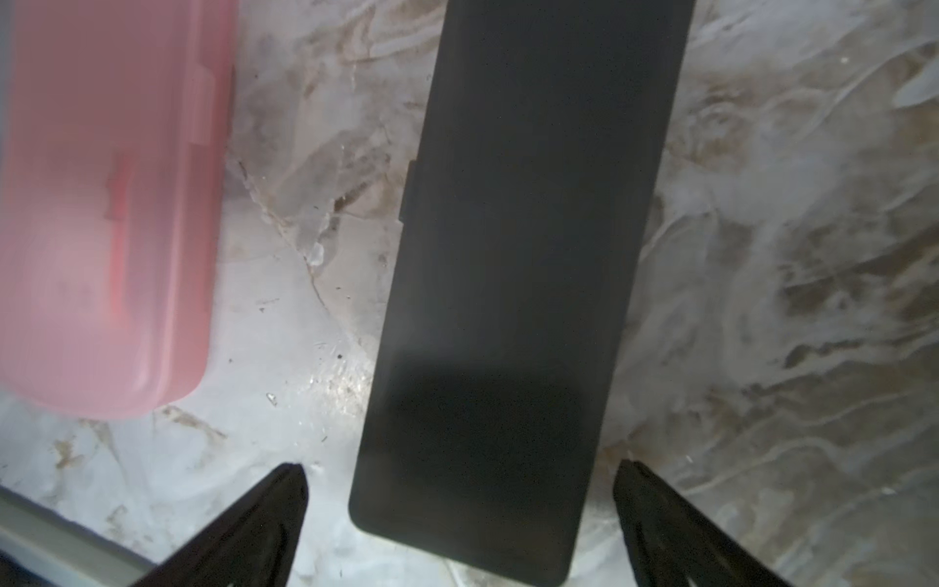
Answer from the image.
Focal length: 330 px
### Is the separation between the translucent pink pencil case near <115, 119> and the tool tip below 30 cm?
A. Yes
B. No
A

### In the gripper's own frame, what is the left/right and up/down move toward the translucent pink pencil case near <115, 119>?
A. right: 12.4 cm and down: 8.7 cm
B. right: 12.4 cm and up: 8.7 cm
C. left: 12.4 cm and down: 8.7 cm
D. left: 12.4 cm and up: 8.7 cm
D

